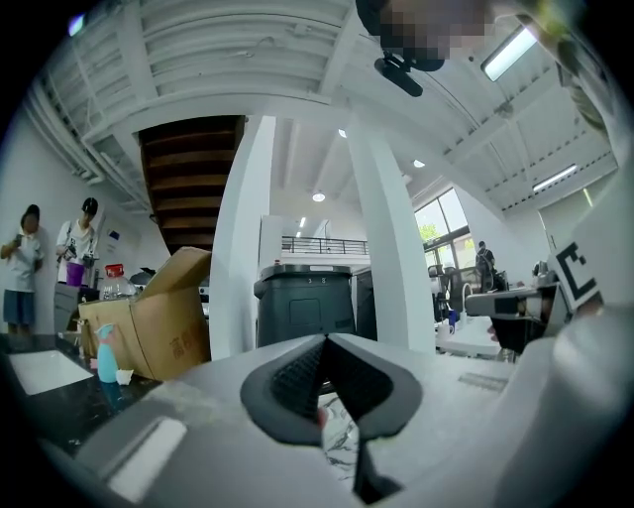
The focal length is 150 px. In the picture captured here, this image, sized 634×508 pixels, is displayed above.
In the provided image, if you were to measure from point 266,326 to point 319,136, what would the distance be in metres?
4.804

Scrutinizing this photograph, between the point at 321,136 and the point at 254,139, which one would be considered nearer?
the point at 254,139

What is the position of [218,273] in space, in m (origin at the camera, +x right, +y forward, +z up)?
(-0.472, 0.603, -0.067)

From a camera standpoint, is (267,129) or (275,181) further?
(275,181)

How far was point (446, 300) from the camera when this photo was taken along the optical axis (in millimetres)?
1645

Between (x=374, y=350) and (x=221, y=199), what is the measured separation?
204.7 centimetres

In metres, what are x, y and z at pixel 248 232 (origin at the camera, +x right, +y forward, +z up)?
(-0.539, 1.022, 0.191)

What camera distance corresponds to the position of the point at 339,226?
624.5cm

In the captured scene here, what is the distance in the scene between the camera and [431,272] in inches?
72.74

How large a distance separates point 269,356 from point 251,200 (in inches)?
47.59

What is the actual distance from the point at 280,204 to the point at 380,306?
553.0 centimetres

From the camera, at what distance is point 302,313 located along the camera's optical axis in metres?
0.690

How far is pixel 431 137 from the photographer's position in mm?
1300

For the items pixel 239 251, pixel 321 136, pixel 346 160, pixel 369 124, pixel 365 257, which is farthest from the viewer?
pixel 365 257

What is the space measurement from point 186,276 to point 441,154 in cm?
282.0

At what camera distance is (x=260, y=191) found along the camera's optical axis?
1.474 metres

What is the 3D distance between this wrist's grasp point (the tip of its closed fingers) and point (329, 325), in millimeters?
687

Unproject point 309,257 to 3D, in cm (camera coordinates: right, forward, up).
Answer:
(-47.4, 581.0, 4.6)

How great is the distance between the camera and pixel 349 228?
639.4 cm

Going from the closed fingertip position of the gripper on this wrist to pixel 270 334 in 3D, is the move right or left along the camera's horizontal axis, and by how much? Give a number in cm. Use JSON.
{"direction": "left", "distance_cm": 24.6}

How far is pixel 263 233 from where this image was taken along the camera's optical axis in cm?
171.9

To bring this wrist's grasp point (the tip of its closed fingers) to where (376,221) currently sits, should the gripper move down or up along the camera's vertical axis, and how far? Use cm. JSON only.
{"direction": "up", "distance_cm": 26.0}

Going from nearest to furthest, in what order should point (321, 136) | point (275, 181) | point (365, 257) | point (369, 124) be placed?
point (369, 124), point (321, 136), point (275, 181), point (365, 257)

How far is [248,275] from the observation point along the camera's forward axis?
3.397 ft

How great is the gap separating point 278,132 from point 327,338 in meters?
5.028

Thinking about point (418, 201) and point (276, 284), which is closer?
point (276, 284)

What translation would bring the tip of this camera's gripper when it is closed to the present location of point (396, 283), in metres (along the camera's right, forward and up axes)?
(0.341, 0.539, -0.061)
